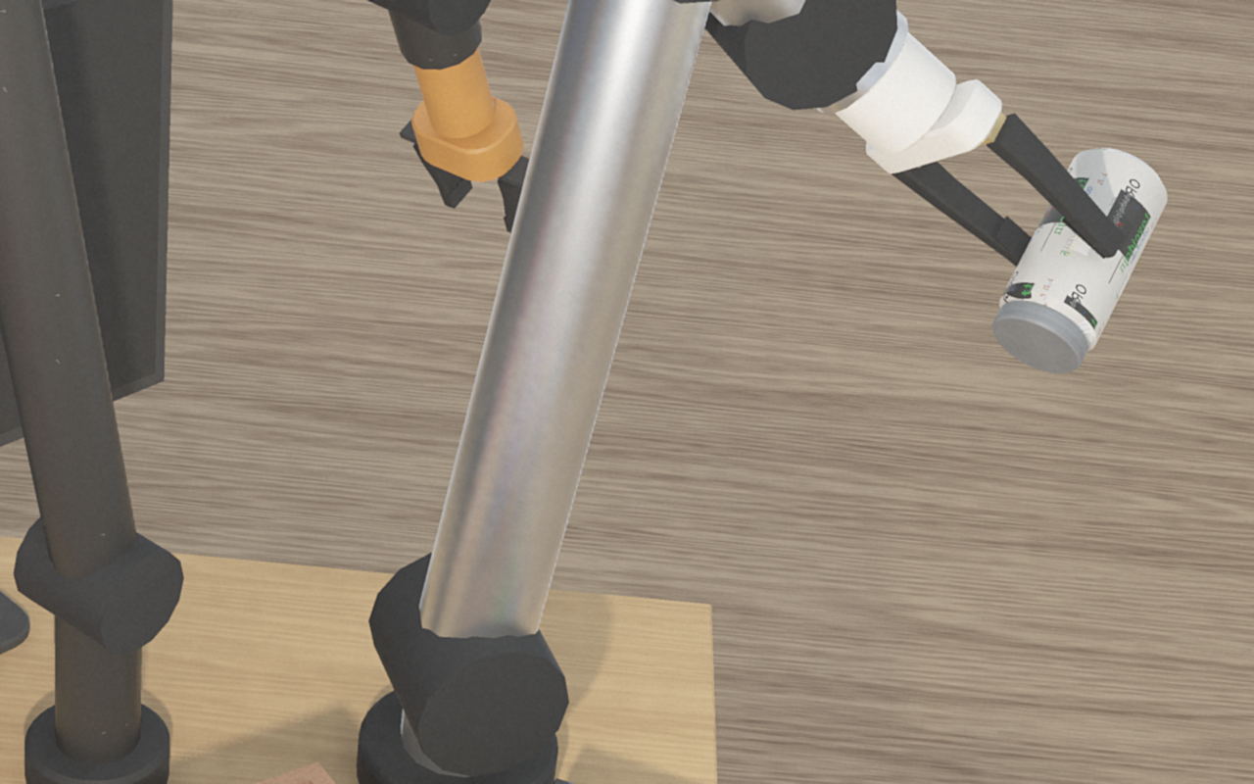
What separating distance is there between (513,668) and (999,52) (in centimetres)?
312.8

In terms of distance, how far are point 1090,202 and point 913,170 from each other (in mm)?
121

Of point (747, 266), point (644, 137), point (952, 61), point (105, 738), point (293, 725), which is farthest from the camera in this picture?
point (952, 61)

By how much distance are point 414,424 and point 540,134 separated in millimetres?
1940

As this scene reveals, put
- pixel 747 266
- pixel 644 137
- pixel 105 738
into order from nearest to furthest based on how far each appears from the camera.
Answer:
pixel 644 137 < pixel 105 738 < pixel 747 266

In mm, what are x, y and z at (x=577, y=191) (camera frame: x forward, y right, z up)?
(1539, -29, 117)

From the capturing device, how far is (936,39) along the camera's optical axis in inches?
183.24

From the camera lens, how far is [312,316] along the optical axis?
144.20 inches

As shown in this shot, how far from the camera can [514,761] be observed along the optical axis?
1.745m

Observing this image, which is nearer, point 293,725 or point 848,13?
point 848,13

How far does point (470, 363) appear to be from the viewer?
360.9 centimetres

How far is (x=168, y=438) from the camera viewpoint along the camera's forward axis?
3.380m

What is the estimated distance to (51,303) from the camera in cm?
149.5

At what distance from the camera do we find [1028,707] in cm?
312.6

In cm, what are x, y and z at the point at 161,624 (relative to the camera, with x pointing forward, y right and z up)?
(168.8, -29.7, -14.8)

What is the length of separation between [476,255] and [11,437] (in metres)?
1.992

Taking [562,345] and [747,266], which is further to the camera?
[747,266]

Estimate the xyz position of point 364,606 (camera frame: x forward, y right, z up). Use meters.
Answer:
(1.956, -0.194, -0.158)

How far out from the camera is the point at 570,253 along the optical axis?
1.558 metres

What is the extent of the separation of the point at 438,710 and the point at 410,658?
4.3 centimetres

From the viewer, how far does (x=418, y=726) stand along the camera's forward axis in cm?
169.6

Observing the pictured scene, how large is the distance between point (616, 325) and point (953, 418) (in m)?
2.078
